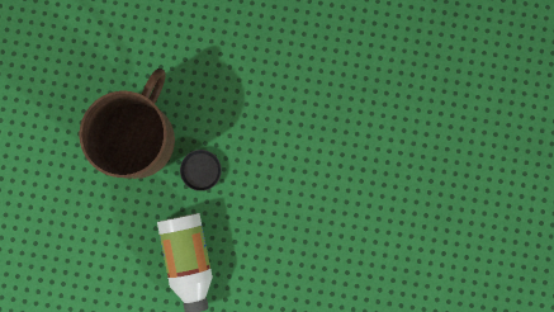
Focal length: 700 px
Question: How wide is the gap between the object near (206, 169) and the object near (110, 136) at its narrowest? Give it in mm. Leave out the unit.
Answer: 17

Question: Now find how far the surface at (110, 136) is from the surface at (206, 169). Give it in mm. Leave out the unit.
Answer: 130

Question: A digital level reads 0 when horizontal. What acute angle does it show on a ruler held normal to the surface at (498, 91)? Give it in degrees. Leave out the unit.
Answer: 90

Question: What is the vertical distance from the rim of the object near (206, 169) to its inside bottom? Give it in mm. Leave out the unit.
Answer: 9

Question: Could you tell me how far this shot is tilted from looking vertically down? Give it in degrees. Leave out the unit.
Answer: 4

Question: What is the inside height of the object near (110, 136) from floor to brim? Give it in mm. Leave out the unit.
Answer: 104

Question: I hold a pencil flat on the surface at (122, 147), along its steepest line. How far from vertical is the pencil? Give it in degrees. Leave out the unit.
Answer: 90

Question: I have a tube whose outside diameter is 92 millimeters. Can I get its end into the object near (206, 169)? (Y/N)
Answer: N.

